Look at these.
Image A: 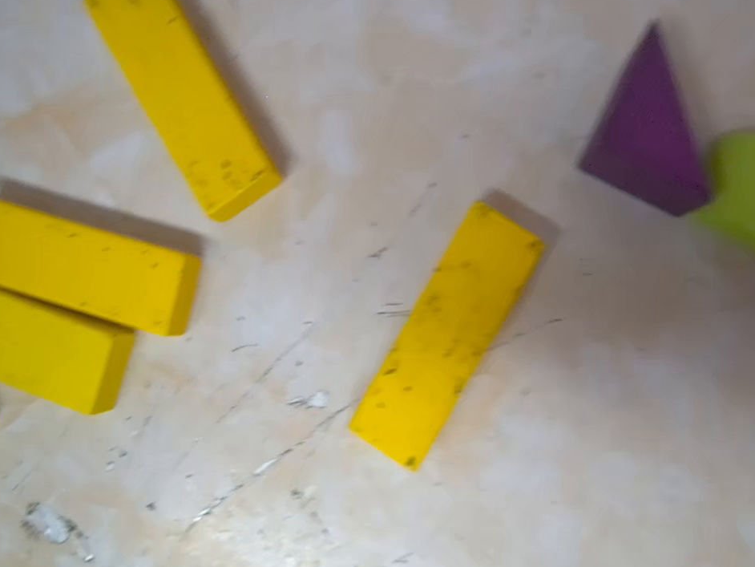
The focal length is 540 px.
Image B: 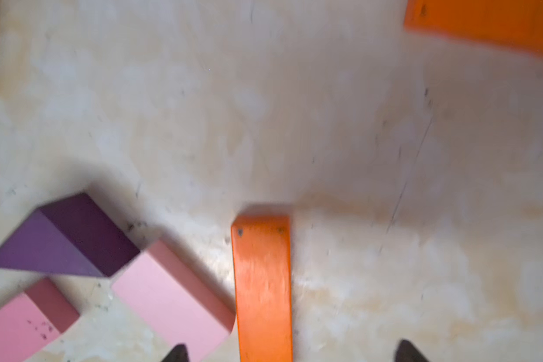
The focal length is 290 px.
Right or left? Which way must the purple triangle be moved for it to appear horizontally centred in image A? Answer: left
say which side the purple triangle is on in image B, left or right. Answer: left
